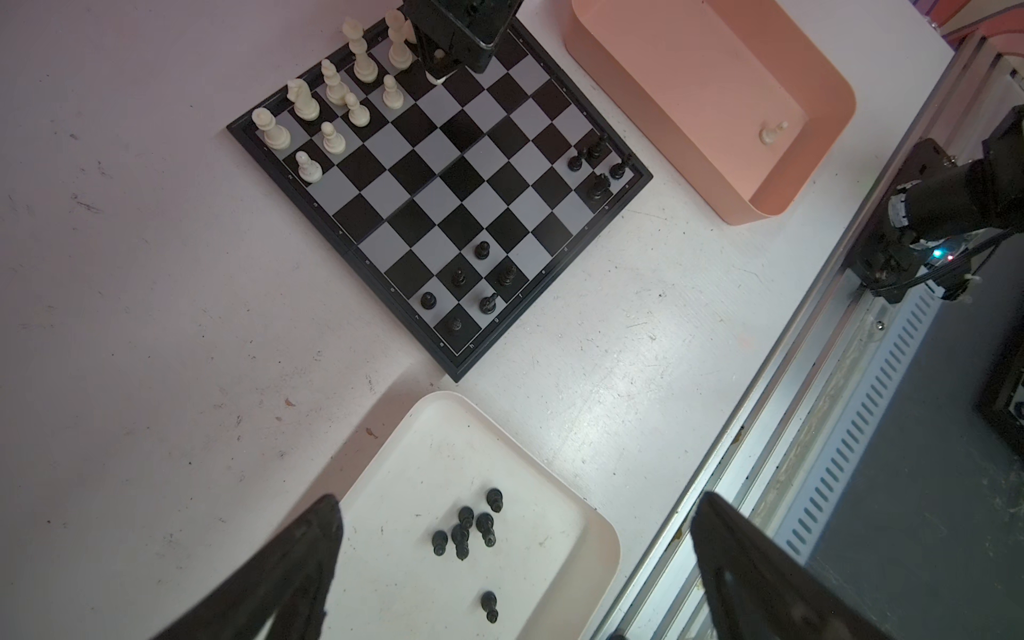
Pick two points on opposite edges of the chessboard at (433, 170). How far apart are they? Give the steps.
Real size: about 24.5 cm
Opposite edges: (341, 255), (553, 63)
Size in pixels = sqrt((553 - 341)^2 + (255 - 63)^2) = 286 px
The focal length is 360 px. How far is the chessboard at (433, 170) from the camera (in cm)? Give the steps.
Distance from the camera = focal length * real size / size in pixels = 360 * 24.5 / 286 = 30.8 cm
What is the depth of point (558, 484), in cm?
28.8
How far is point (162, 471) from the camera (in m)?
0.252
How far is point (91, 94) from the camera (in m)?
0.274
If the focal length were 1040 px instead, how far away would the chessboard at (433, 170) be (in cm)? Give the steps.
Distance from the camera = focal length * real size / size in pixels = 1040 * 24.5 / 286 = 89.1 cm
